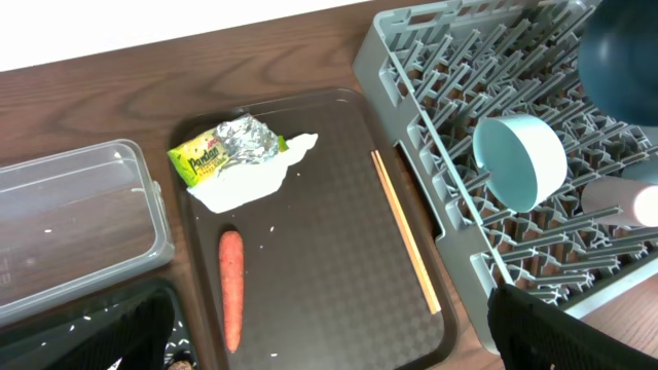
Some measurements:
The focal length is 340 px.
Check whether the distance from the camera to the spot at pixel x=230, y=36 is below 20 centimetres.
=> No.
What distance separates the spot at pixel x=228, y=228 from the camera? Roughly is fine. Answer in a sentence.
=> From the lens, the spot at pixel x=228, y=228 is about 43 centimetres away.
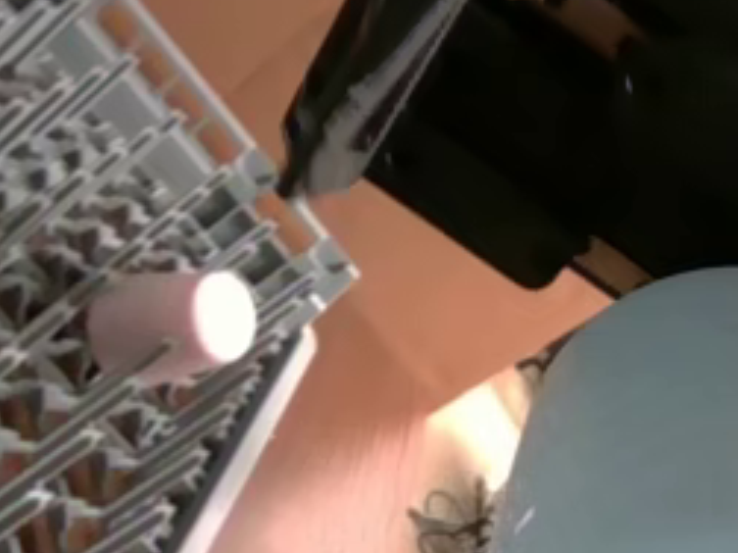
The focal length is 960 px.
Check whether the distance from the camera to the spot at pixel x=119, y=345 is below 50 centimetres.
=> No.
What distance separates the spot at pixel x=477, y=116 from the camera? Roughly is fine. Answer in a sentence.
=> From the lens, the spot at pixel x=477, y=116 is about 21 centimetres away.
